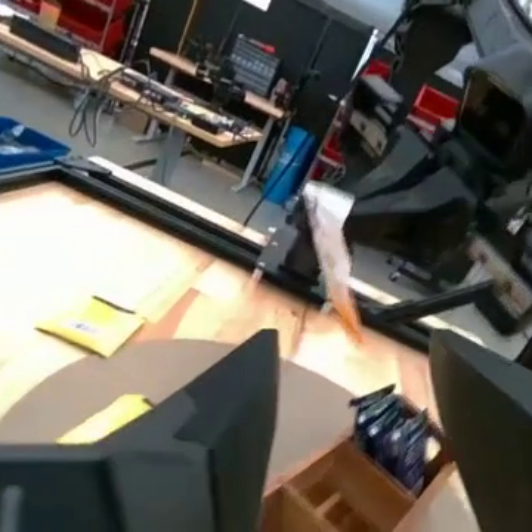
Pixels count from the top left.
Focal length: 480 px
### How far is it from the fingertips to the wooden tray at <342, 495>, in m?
0.284 meters.

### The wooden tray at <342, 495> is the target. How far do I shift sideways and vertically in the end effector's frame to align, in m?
0.010 meters right, then 0.221 meters down.

